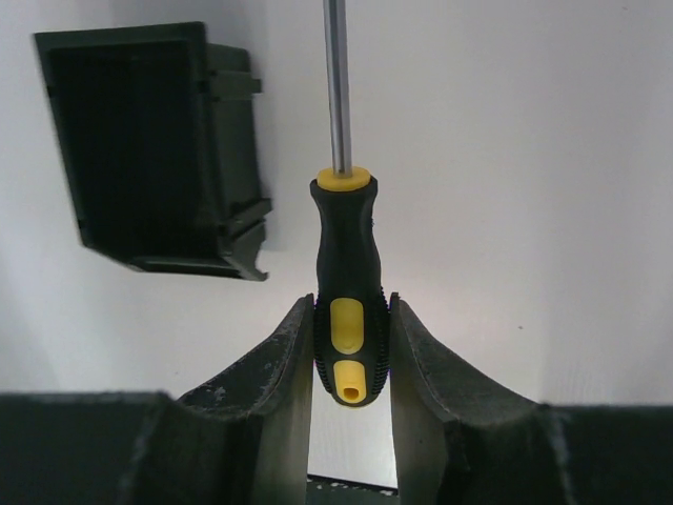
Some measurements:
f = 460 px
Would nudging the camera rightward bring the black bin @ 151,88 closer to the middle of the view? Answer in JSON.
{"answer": "no"}
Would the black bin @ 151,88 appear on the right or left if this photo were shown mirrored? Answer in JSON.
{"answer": "right"}
